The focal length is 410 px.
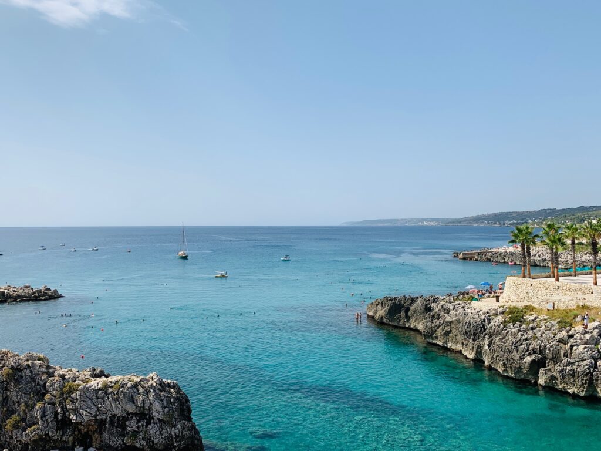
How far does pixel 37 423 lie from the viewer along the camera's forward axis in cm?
2472

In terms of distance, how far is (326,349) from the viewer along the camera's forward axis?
4588 cm

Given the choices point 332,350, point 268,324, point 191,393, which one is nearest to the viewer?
point 191,393

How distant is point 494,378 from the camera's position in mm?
37312

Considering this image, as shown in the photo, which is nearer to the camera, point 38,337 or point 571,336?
point 571,336

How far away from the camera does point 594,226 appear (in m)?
52.2

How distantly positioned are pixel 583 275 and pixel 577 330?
26466mm

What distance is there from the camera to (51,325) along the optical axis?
56781 millimetres

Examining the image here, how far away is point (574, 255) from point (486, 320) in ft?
80.9

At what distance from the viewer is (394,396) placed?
3428 centimetres

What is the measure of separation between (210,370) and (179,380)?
3328 mm

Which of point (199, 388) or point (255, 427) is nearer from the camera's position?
point (255, 427)

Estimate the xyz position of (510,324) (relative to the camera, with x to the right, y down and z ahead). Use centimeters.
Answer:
(1999, 942, 3934)

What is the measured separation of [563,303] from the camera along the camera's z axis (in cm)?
4234

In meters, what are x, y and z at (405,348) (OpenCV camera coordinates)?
(11.84, 13.89, 46.66)

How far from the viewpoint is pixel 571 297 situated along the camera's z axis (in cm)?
4291

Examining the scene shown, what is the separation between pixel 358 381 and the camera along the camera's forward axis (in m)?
37.2

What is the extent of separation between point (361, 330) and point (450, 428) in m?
24.5

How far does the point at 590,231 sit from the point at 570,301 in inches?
580

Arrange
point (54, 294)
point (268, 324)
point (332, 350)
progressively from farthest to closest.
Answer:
point (54, 294) > point (268, 324) > point (332, 350)

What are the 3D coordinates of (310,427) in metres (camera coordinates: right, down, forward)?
(0.68, 14.18, 29.05)

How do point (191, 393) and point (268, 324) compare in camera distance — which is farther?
point (268, 324)

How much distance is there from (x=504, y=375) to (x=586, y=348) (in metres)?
7.36
